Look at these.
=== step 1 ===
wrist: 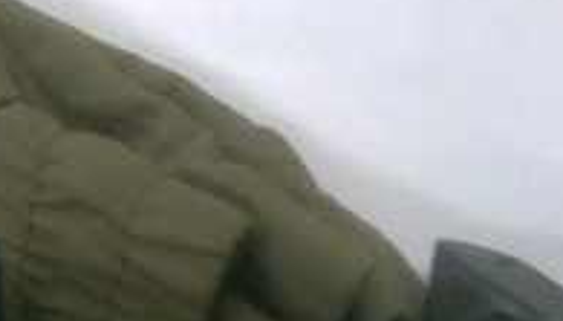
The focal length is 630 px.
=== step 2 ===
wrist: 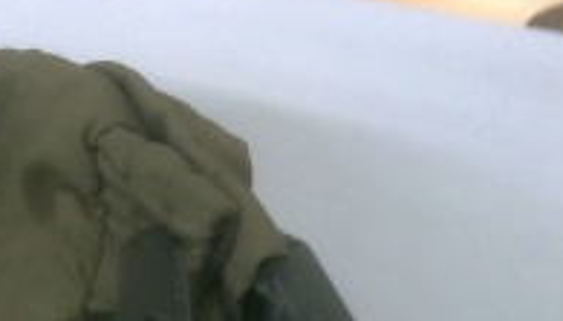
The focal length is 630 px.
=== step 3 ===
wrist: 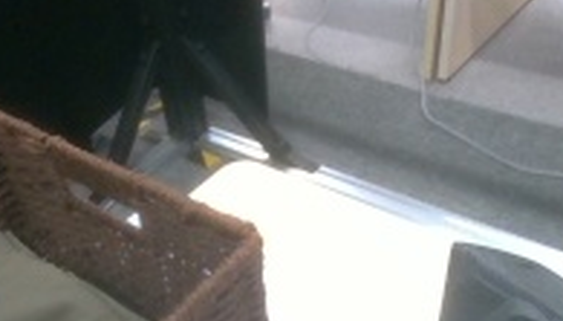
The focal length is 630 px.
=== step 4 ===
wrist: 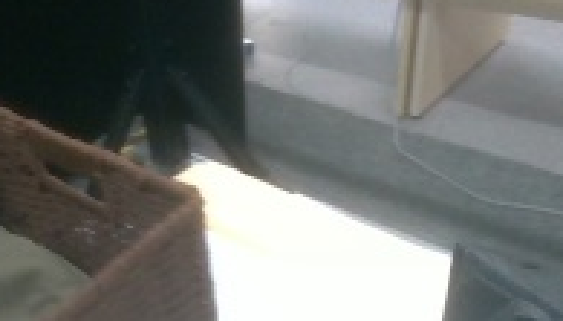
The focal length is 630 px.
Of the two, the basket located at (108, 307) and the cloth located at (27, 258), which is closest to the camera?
basket
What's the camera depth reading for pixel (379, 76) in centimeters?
212.1
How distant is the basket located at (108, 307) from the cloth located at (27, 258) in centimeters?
13.9
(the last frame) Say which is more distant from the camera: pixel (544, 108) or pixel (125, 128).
pixel (544, 108)
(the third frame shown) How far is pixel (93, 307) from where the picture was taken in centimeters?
37.5
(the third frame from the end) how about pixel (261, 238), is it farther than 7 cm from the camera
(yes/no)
yes
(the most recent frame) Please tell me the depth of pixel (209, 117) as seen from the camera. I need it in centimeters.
159.0
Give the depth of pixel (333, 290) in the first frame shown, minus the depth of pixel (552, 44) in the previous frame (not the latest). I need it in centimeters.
-185.8
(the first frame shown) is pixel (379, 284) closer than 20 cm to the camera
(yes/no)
yes
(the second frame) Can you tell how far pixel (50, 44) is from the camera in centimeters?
29.7
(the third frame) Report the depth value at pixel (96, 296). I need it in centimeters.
38.1
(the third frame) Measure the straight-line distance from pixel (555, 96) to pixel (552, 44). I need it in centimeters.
25.6
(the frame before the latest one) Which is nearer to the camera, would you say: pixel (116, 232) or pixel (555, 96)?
pixel (116, 232)
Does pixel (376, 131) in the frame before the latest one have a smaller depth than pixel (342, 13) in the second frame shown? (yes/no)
no
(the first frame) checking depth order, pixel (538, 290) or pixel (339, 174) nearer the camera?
pixel (538, 290)
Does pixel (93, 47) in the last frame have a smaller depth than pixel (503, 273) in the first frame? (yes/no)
no
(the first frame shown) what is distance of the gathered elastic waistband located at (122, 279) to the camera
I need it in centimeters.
8.6
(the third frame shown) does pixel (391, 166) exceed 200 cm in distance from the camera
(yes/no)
no
